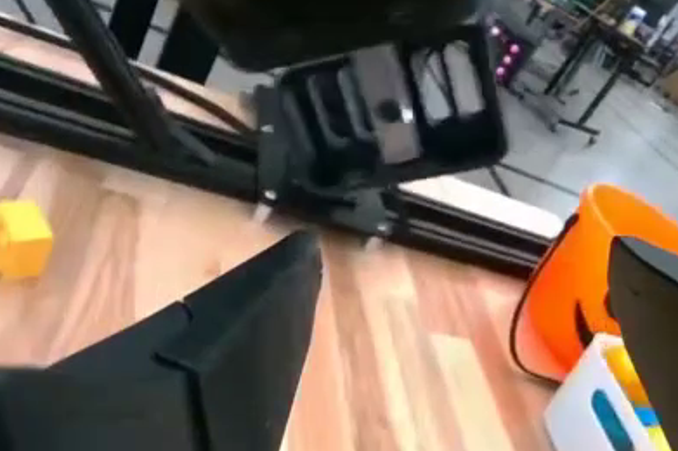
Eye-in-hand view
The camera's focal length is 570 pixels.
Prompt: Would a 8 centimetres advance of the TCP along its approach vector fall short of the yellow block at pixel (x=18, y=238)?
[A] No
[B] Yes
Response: [B] Yes

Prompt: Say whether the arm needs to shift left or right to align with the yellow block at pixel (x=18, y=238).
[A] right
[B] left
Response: [B] left

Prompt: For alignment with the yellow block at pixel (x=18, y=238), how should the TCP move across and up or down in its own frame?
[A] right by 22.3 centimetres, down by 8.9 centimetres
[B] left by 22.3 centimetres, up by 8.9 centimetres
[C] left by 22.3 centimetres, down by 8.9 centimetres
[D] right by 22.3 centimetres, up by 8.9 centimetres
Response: [C] left by 22.3 centimetres, down by 8.9 centimetres

